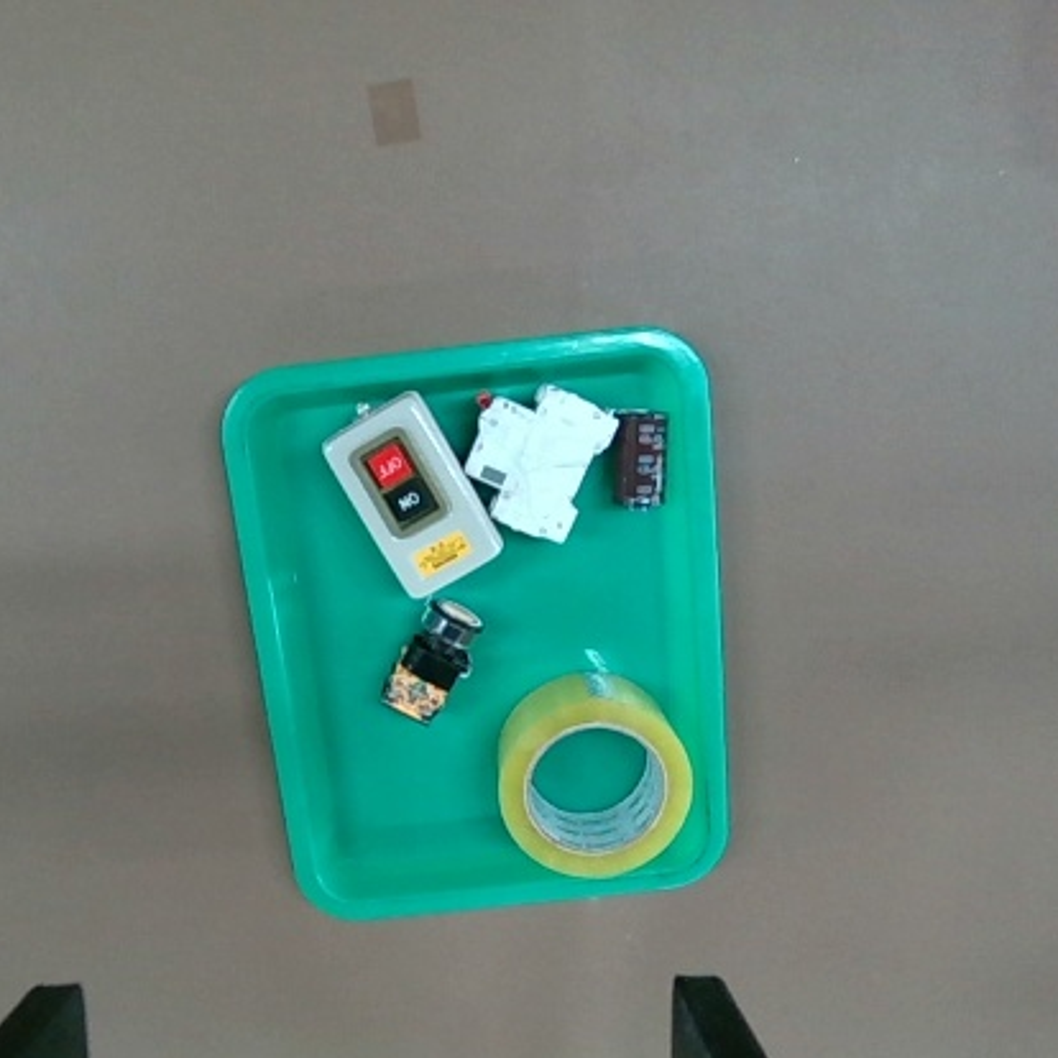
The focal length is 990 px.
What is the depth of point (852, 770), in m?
0.622
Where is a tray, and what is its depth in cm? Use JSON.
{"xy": [397, 831], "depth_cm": 62.9}
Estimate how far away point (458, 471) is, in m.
0.523
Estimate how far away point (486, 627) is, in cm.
59.4
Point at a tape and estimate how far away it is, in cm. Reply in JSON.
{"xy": [606, 842], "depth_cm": 58.8}
